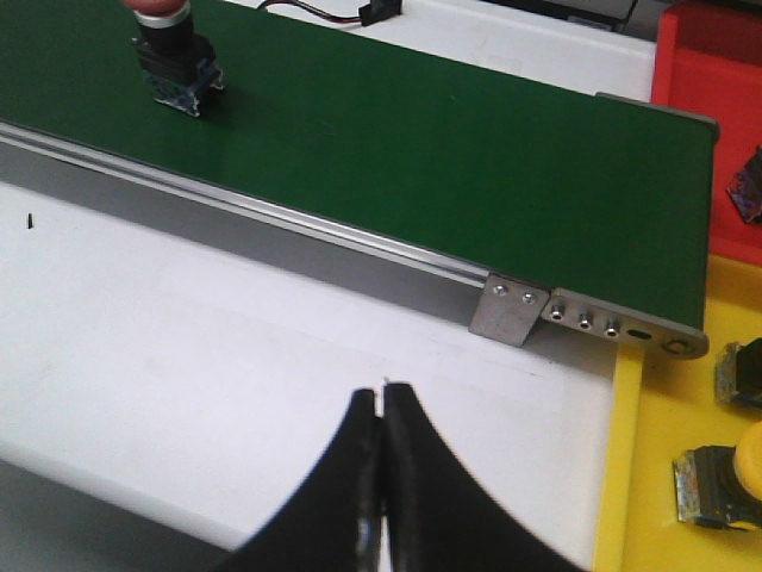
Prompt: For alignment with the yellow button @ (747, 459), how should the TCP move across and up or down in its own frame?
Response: Right 15.6cm / down 9.5cm.

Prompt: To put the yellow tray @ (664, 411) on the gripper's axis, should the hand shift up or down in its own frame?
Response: Down.

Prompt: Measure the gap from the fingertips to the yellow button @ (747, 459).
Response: roughly 21.6cm

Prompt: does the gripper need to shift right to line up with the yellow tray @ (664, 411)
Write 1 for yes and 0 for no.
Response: 1

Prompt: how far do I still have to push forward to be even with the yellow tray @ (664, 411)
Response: 19.6cm.

